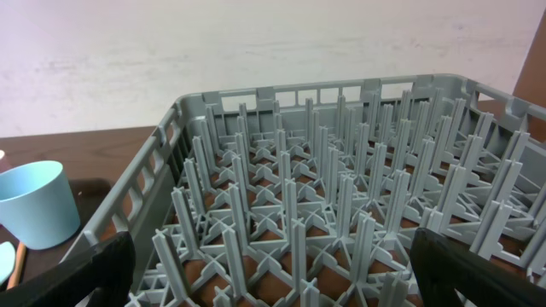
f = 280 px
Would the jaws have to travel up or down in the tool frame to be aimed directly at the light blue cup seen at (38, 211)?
down

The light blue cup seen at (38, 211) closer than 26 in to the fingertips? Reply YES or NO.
YES

